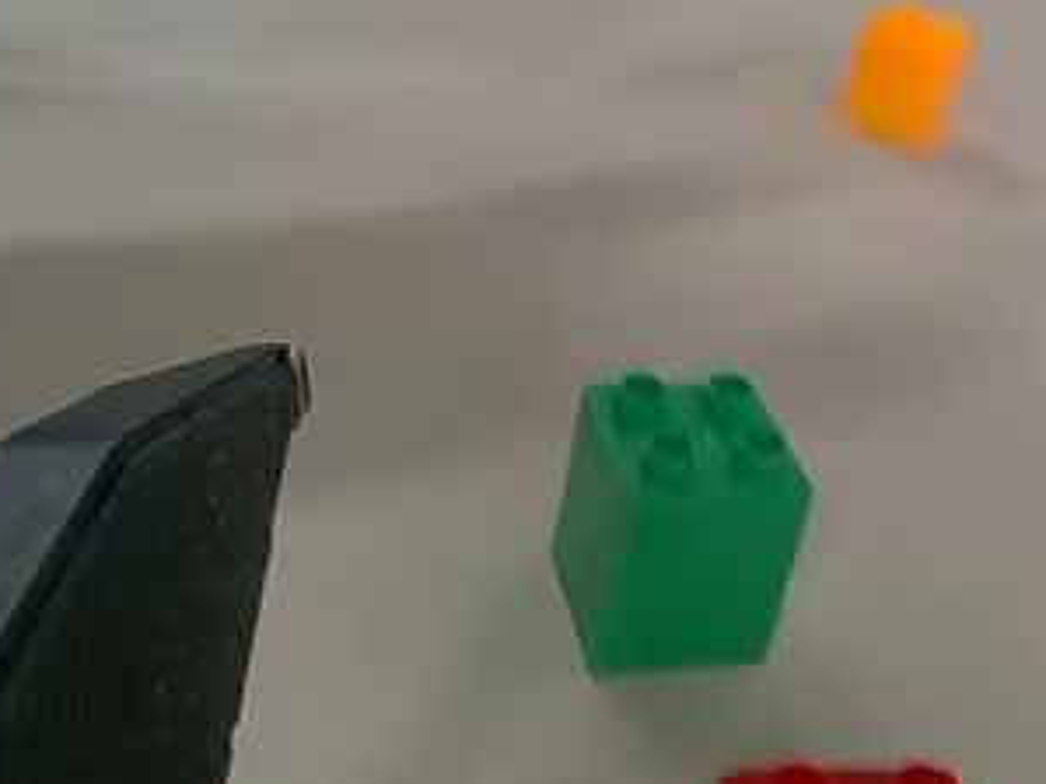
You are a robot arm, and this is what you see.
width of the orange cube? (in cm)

3.6

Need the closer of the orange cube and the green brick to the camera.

green brick

